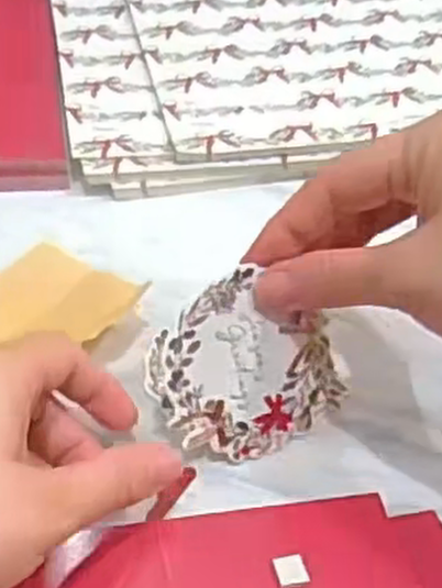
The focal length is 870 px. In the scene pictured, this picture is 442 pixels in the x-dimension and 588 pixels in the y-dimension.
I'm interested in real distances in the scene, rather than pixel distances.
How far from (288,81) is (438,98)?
3.15 inches

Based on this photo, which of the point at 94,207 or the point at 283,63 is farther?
the point at 283,63

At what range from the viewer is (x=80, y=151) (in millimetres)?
440

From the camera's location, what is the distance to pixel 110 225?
42.9 centimetres

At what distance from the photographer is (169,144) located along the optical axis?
44.3 centimetres

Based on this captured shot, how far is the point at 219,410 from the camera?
0.332 meters

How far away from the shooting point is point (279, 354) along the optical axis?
1.122 feet

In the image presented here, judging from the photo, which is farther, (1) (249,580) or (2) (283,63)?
(2) (283,63)

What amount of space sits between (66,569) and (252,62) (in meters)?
0.313

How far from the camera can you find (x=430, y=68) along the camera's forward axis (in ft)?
1.675

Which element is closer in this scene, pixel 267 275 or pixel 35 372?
pixel 35 372

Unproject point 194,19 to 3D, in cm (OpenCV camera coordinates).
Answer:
(-1.7, -15.9, 52.7)

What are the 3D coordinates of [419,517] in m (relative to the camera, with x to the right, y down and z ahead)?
(0.075, 0.084, 0.331)

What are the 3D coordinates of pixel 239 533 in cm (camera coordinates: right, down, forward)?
(0.7, 8.7, 31.3)

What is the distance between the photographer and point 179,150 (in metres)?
0.441

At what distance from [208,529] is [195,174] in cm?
19.5

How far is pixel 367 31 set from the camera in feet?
1.743

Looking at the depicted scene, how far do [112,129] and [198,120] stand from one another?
44mm

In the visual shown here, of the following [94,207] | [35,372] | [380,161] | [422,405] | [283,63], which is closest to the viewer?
[35,372]

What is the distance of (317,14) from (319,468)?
304 mm

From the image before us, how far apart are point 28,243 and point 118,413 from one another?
0.126 meters

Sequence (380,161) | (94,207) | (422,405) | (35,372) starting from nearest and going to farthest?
(35,372)
(380,161)
(422,405)
(94,207)

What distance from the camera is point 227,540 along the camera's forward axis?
31.1 cm
